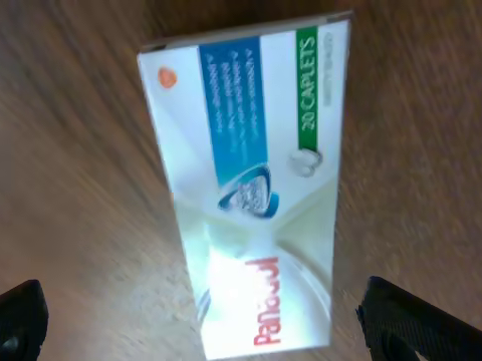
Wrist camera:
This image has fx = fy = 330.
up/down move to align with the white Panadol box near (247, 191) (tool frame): 2.7 centimeters up
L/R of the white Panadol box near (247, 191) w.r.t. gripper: right
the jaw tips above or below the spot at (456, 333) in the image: above
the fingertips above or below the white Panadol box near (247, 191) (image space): below
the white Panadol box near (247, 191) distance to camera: 9.6 centimeters
